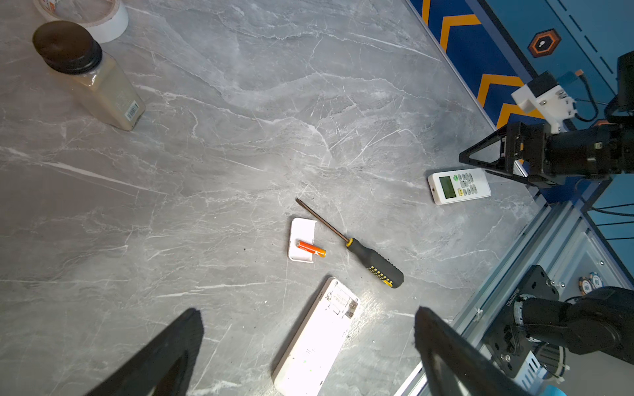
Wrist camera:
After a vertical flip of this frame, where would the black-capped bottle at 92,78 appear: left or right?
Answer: left
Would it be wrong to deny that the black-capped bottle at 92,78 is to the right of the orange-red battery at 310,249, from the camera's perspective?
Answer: no
